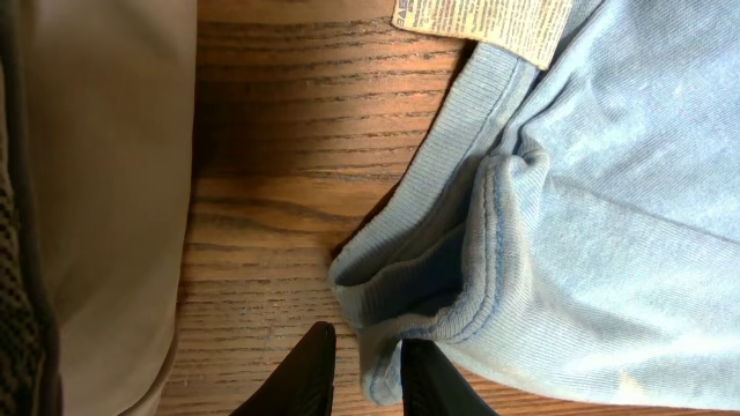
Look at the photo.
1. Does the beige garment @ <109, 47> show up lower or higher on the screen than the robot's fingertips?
The beige garment @ <109, 47> is higher in the frame.
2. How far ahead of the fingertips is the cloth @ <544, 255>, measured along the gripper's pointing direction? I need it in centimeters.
Roughly 3.3 centimeters.
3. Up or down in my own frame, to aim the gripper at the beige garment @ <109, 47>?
It's up in the gripper's frame.
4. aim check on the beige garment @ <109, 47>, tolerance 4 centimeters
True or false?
false
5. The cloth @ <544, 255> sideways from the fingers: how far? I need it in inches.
It's 2.3 inches to the right.
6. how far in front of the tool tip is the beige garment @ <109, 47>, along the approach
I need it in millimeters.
About 10 millimeters, forward only.
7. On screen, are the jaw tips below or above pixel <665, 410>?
In the image, the jaw tips are above pixel <665, 410>.
